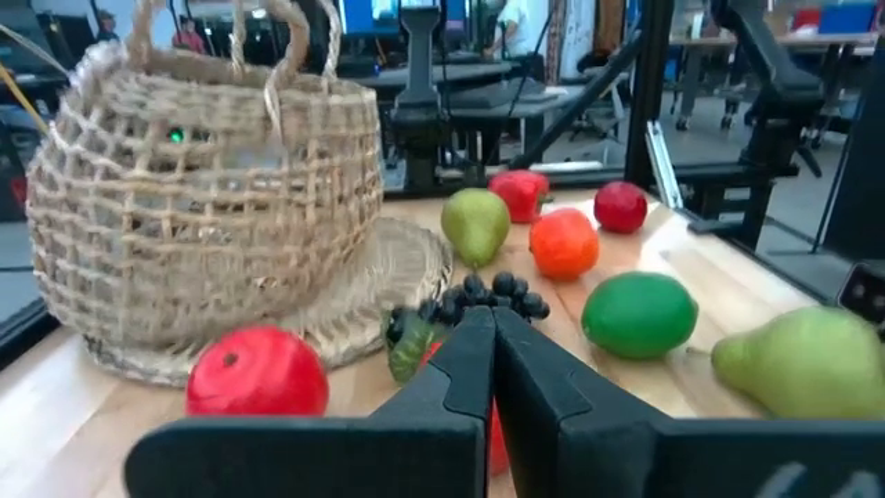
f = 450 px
**A bar sliding in from the right side of the image would reach which one last, the green lime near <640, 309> or the pear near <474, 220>?**
the pear

**For the green lime to have a larger x coordinate than the pear, which way must the x-axis increase across the image: left or right?**
right

**Which side should I shove the basket near <203, 177> from, left or right, so it slides out of the frame across the closer side edge?**
right

**With one ping from a sonar on the camera, would it pick up the echo off the green lime before the one off the pear?**
yes

**In a 180-degree rotated copy of this photo, is the gripper to the left of the orange fruit near <563, 237>?**
no

